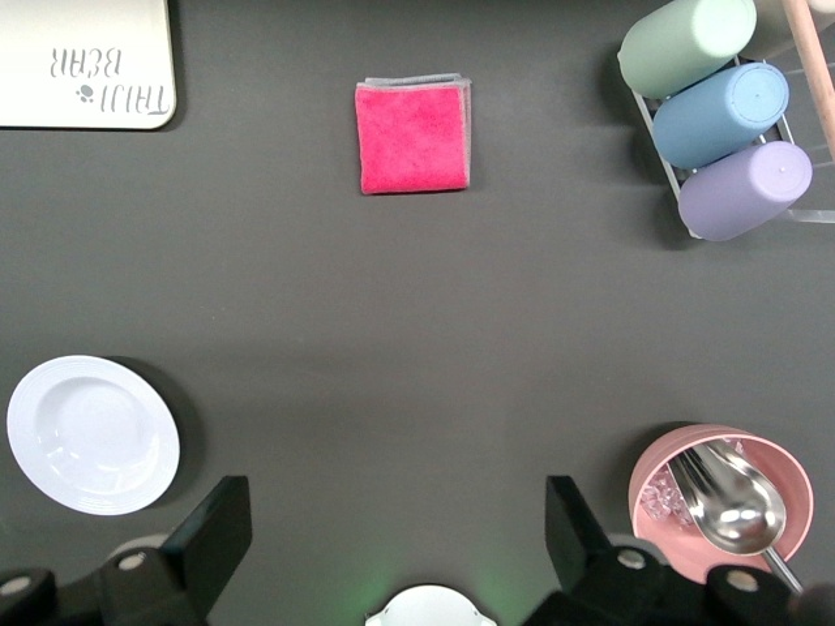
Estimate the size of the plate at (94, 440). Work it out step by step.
Actual size ≈ 22.4 cm
Edges: (9, 435), (178, 435)
Size in pixels = 178 - 9 = 169 px
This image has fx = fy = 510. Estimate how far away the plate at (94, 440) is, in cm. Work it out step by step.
Depth = focal length × actual size / size in pixels = 510 × 22.4 / 169 = 67.6 cm
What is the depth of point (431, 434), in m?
0.65
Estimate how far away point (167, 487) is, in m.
0.65
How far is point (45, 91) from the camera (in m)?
0.57
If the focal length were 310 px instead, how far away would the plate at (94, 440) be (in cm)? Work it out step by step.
Depth = focal length × actual size / size in pixels = 310 × 22.4 / 169 = 41.1 cm
